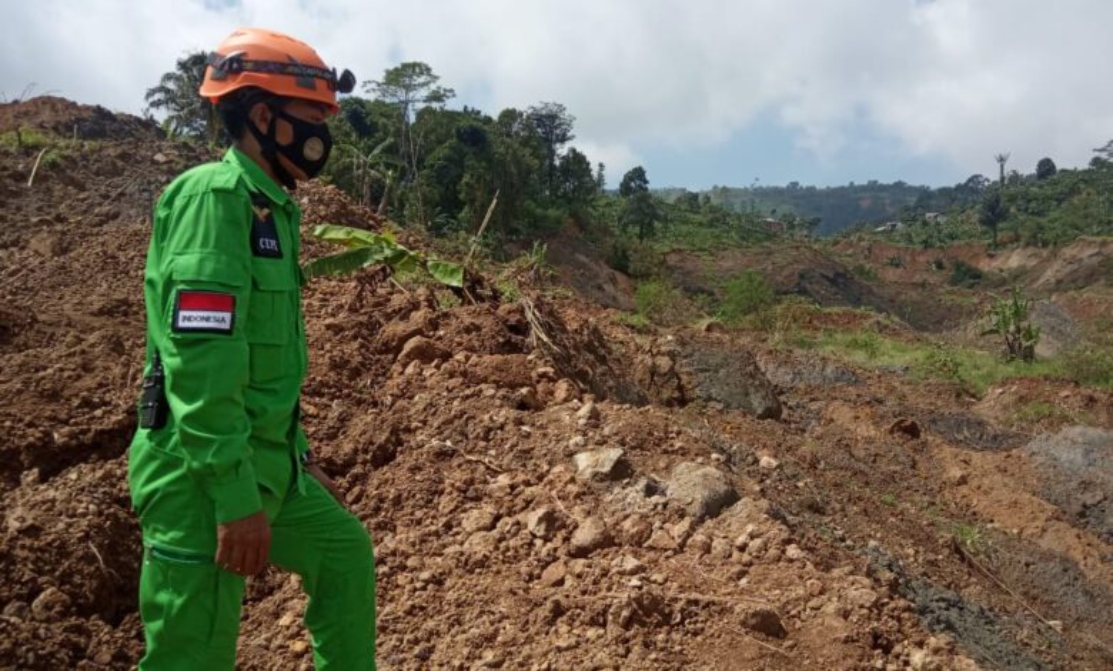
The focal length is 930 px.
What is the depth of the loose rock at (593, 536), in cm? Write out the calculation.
Opposite edges: (568, 544), (609, 527)
Real span ≈ 16.1 cm
Apparent span = √((609 − 568)² + (544 − 527)²) = 44 px
Distance from the camera = focal length × real span / apparent span = 930 × 16.1 / 44 = 340.3 cm
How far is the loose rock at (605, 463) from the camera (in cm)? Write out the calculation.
Opposite edges: (574, 467), (628, 459)
Real span ≈ 22.5 cm
Apparent span = √((628 − 574)² + (467 − 459)²) = 55 px
Distance from the camera = focal length × real span / apparent span = 930 × 22.5 / 55 = 380.5 cm
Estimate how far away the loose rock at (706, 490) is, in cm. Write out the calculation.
Opposite edges: (665, 491), (737, 491)
Real span ≈ 29.1 cm
Apparent span = 737 − 665 = 72 px
Distance from the camera = focal length × real span / apparent span = 930 × 29.1 / 72 = 375.9 cm
